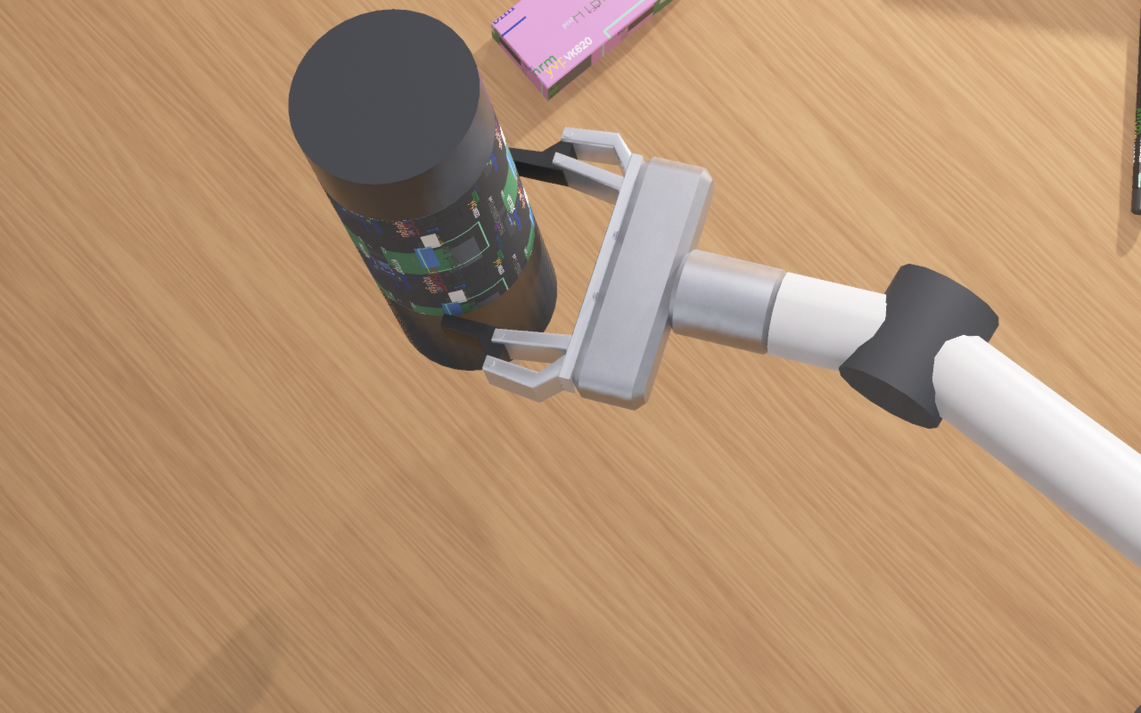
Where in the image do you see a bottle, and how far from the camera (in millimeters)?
(422, 178), 1095 millimeters

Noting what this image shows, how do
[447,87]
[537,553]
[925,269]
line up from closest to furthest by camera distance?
[447,87], [925,269], [537,553]

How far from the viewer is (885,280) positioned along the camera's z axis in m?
1.455

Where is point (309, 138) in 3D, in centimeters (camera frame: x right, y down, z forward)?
(-11.7, -9.8, 110.4)

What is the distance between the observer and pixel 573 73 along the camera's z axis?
1466mm

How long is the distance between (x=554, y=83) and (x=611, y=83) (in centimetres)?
4.2

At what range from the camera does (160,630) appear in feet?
4.646

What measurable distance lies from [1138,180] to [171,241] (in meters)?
0.573

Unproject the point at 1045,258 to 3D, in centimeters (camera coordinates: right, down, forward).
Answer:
(28.1, -5.8, 145.7)

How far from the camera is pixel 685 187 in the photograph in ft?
4.025

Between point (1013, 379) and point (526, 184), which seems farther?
point (526, 184)

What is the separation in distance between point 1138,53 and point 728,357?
30.9cm

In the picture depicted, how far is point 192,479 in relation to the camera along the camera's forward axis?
143.3 centimetres

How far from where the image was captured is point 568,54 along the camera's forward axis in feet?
4.778

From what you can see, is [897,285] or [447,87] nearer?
[447,87]

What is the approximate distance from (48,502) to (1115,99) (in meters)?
0.675

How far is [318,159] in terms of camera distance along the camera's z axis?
110.0 centimetres

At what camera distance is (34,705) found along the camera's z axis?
1408 millimetres
